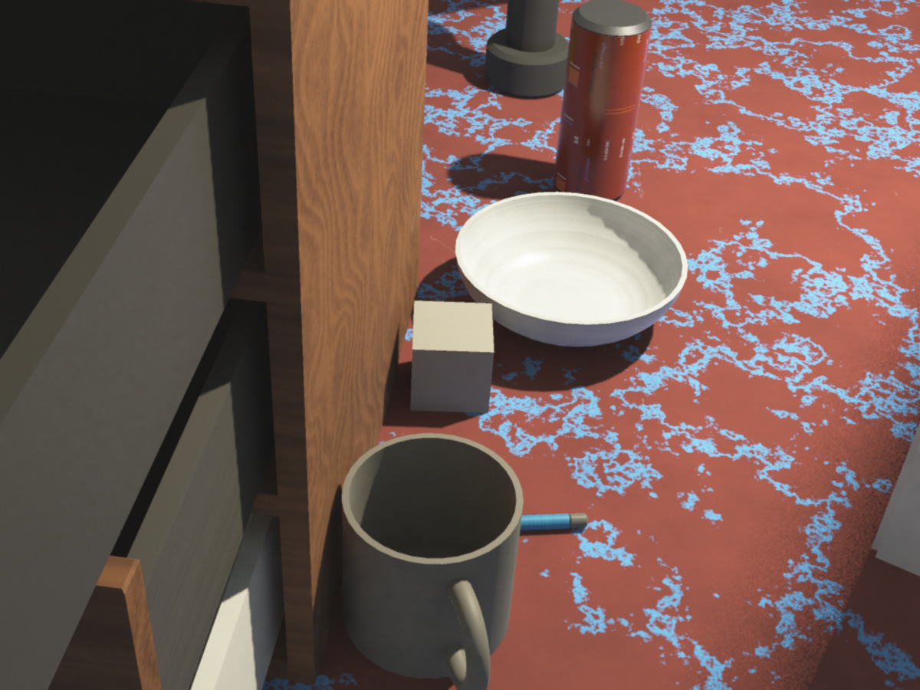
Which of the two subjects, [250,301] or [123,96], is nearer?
[250,301]

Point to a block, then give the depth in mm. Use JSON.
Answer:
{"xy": [451, 356], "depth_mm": 662}

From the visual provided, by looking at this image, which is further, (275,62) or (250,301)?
(250,301)

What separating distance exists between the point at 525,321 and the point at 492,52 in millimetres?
363

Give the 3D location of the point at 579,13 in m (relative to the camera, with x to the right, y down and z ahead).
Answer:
(0.079, -0.218, 0.800)

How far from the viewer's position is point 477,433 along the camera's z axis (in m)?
0.67

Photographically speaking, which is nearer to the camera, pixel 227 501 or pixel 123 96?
pixel 227 501

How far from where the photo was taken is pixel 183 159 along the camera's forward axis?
328 millimetres

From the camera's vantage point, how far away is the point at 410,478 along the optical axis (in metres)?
0.57

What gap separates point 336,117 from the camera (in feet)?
1.42

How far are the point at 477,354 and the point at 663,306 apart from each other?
12.1 centimetres

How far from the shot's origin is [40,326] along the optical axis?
258 mm

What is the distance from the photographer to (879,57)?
1.09 m

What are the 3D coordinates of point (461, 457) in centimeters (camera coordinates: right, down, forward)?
(0.1, 5.2, 56.1)

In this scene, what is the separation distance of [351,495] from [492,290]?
0.26 meters

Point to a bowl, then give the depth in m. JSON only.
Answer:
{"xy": [570, 267], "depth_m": 0.797}

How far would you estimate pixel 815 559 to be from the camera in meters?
0.61

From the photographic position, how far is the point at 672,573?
602 millimetres

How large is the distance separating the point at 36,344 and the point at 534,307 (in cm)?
52.7
